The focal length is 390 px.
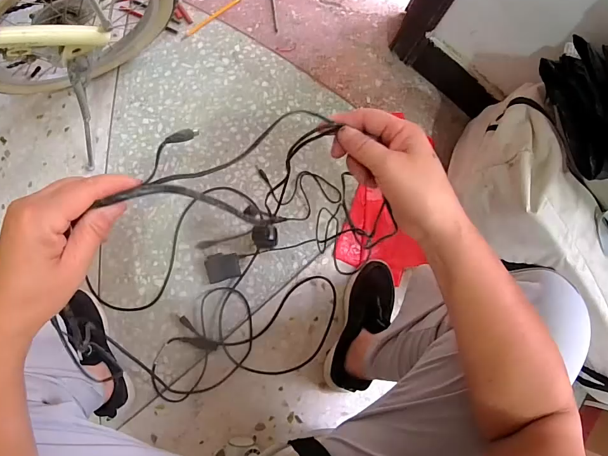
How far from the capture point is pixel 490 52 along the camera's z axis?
2.178ft

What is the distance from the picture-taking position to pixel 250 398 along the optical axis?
0.628 m

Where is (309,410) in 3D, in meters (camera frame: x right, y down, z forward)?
(0.021, 0.321, 0.643)

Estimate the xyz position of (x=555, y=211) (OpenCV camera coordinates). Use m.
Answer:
(0.344, -0.033, 0.446)

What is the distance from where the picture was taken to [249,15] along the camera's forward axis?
0.772 metres

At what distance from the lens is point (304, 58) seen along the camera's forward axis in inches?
30.07

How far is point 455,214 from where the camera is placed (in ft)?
0.865

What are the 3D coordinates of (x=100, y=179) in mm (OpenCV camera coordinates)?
(-119, -32, 209)

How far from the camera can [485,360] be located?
0.856 feet

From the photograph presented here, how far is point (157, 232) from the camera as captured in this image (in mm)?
649

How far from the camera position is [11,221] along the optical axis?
17.7 centimetres

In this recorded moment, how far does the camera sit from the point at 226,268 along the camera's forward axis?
646mm
